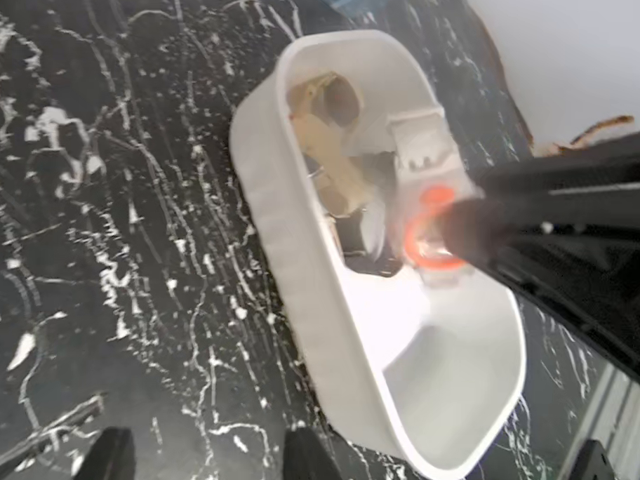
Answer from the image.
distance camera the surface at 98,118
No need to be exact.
23 cm
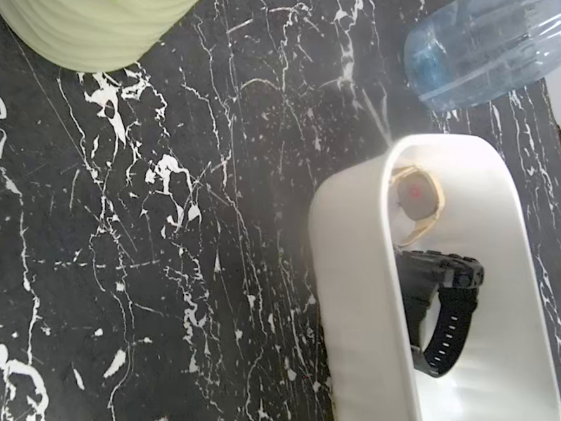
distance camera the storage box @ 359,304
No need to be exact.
27 cm
